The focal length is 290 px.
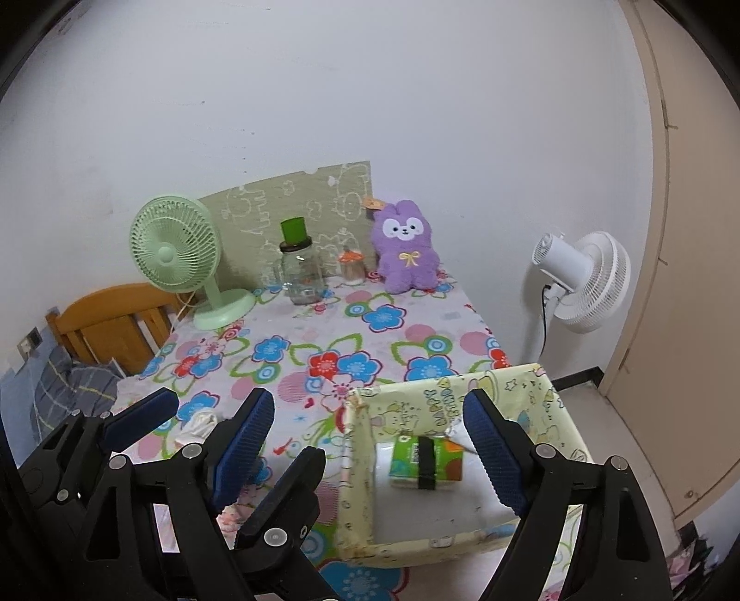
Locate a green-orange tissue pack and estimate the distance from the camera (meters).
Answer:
(428, 463), 0.251 meters

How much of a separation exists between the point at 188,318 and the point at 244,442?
0.731 meters

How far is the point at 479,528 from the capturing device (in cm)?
19.9

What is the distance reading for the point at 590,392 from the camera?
1.075m

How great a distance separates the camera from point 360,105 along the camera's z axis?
0.532 m

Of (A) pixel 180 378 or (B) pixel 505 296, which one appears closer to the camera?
(A) pixel 180 378

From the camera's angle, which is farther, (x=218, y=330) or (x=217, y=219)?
(x=217, y=219)

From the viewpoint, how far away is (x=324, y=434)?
0.334 metres

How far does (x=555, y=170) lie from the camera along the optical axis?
2.009 ft

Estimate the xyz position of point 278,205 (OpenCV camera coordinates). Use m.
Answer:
(-0.223, -0.278, 0.648)

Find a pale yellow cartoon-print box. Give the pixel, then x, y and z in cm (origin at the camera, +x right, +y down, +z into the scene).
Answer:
[442, 402], at (7.4, 8.4, 26.6)

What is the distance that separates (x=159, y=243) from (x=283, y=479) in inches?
21.50

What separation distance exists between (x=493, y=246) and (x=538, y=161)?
0.966 feet

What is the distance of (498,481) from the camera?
7.4 cm

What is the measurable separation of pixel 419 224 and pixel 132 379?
0.906 m

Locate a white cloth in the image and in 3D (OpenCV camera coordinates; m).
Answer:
(199, 423), at (-0.206, 0.131, 0.287)

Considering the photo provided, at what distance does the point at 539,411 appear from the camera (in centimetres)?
23.2

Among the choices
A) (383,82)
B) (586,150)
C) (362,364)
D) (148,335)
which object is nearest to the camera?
(362,364)

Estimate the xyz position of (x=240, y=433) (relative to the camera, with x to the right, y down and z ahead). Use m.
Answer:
(-0.042, 0.039, 0.082)

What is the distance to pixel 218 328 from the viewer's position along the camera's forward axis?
0.597 m
